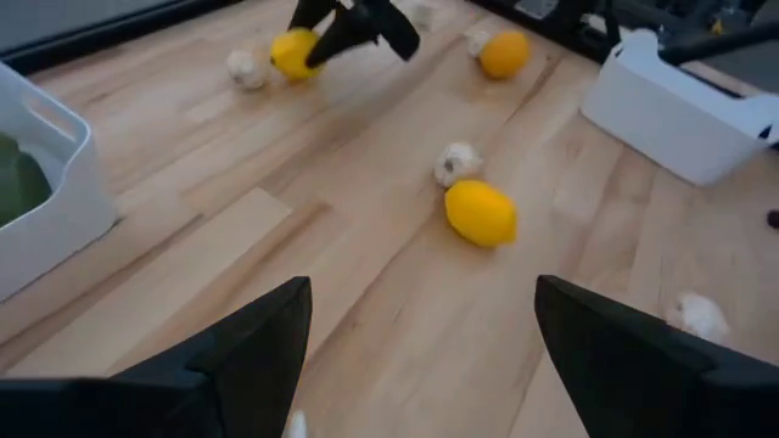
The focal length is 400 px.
Is the separation between the yellow fruit seen at (480, 208) and the tool tip below 300mm?
(a) No
(b) Yes
Answer:
b
